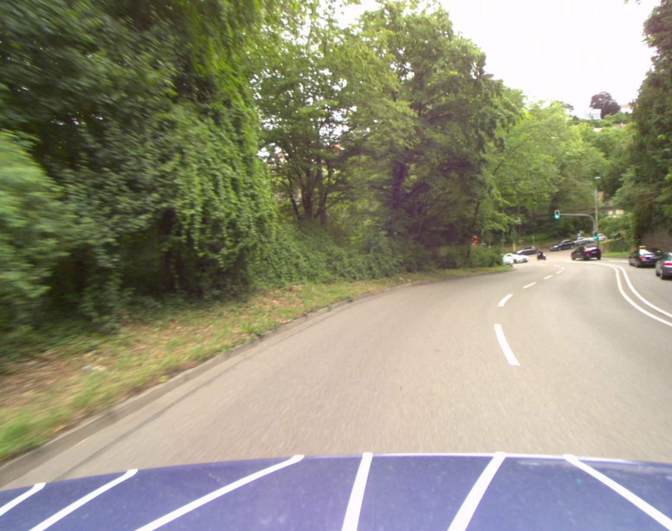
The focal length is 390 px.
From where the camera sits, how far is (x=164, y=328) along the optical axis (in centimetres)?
681

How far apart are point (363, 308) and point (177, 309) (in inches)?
210

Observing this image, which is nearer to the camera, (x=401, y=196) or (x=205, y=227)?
(x=205, y=227)

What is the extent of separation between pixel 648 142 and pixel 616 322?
36.5 meters

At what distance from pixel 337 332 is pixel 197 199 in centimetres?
366

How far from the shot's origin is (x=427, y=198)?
85.5 feet

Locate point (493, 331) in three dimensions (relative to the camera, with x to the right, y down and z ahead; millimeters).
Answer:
(3272, 1347, 7874)

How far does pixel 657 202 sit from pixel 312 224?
126 feet

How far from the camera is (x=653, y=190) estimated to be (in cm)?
3497

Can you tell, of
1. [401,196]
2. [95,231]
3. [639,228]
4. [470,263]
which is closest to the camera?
[95,231]

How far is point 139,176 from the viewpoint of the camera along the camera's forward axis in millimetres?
5527

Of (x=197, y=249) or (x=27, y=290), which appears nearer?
(x=27, y=290)

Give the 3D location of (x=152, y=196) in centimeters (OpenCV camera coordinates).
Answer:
(-258, -99, 581)

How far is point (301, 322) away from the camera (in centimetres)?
843

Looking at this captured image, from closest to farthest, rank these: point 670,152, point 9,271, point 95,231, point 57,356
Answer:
point 9,271 < point 57,356 < point 95,231 < point 670,152

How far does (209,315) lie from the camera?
7928 millimetres

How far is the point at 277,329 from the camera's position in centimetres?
763

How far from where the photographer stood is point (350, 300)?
11597 mm

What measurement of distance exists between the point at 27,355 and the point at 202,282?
3214 millimetres

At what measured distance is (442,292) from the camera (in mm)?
14956

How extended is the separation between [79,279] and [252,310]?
3.46 m

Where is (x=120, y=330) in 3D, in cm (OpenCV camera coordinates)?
(-318, 97, 618)

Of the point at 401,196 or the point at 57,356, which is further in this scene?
the point at 401,196
